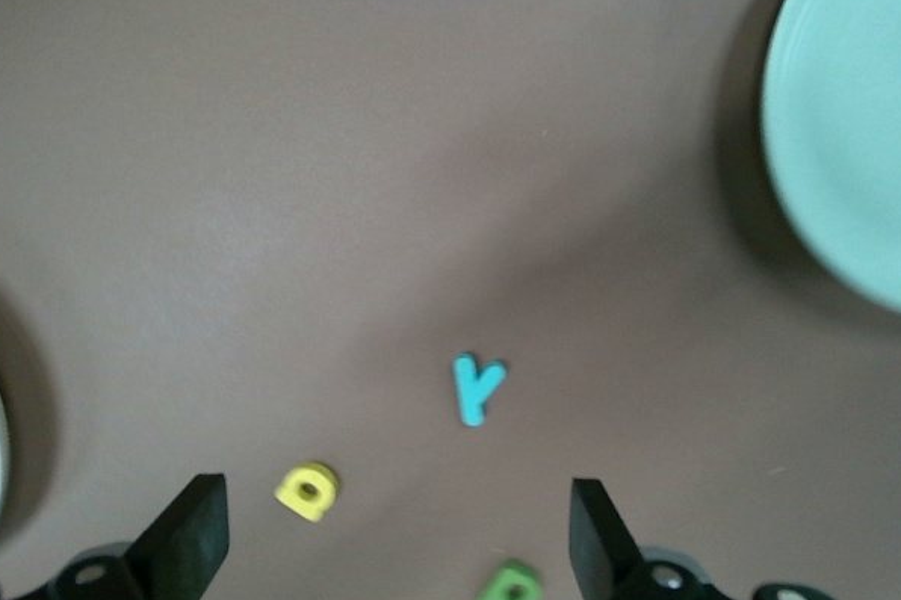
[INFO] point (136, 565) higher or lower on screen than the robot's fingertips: Lower
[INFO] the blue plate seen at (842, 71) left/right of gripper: Right
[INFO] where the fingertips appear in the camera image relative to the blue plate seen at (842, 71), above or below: Below
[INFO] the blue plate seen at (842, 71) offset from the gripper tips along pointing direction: 0.102 m
